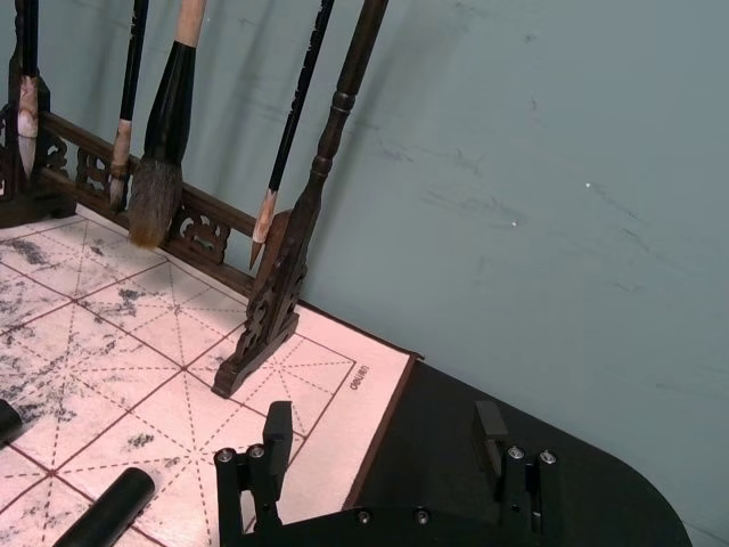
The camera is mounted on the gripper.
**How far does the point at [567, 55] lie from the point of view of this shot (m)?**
0.326 m

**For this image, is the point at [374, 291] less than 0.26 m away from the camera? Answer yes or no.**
No

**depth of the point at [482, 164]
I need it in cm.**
36.7 cm

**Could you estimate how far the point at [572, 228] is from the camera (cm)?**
36.5 cm

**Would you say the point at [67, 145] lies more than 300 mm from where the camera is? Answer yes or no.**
Yes

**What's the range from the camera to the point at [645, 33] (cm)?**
31.0 cm

